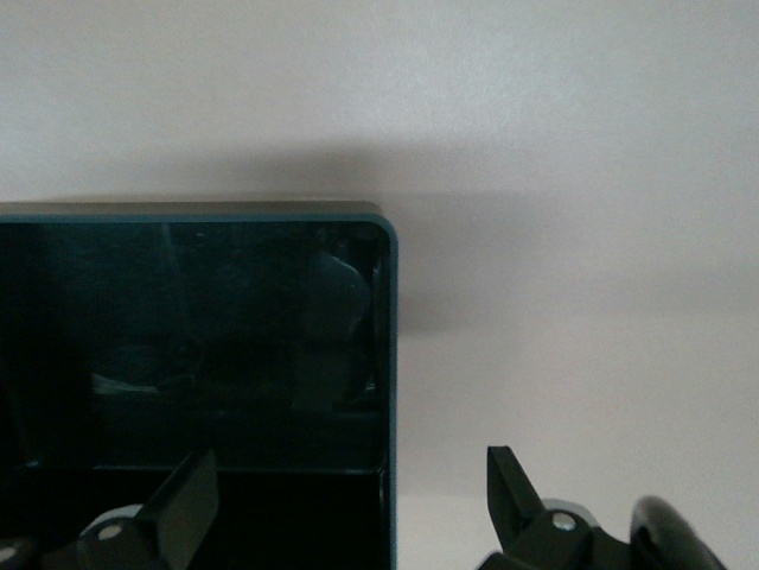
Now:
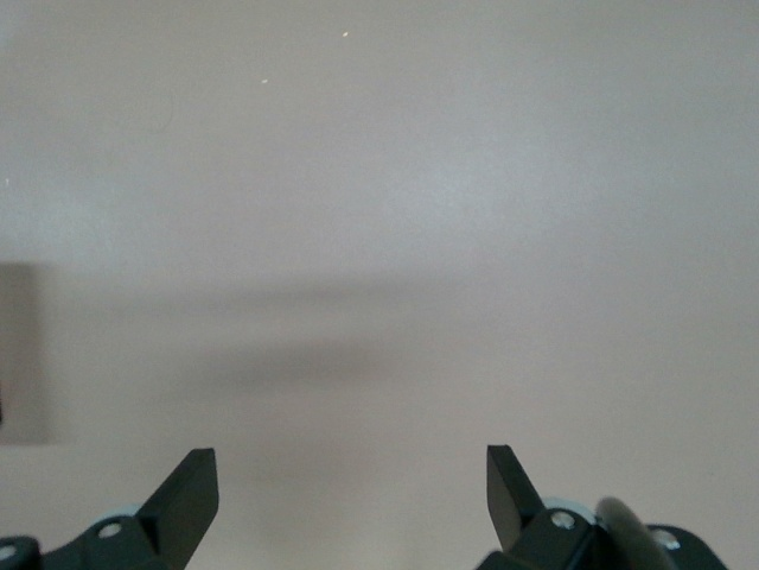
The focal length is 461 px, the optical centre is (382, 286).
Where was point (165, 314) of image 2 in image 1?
out of view
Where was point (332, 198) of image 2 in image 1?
[119, 149]
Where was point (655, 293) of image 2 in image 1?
[699, 319]
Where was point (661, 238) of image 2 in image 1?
[725, 224]
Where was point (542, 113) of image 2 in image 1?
out of view
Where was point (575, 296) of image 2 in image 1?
[561, 322]
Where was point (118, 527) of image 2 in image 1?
on the gripper
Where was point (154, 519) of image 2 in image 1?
on the gripper
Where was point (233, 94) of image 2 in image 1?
out of view
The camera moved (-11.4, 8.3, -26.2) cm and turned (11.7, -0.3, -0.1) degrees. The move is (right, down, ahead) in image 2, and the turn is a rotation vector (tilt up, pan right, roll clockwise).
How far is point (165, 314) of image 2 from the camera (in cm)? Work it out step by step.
In image 1: out of view, so can't triangulate
Estimated depth ≈ 61.2 cm
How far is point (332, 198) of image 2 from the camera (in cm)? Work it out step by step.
In image 1: (119, 149)
Lens distortion: small
Corrected for the turn = (119, 149) rotated by (-11.7, 0.3, 0.1) degrees = (132, 247)
Parallax in x = 132 − 332 = -200 px
Pixels from centre = 132 − 382 = -250 px
Depth = (focal length × move right − pixels from centre × move ahead) / parallax = (461 × (-11.4) − (-250) × (-26.2)) / (-200) = (-5255.4 − 6550) / (-200) = -11805.4 / (-200) = 59.0 cm
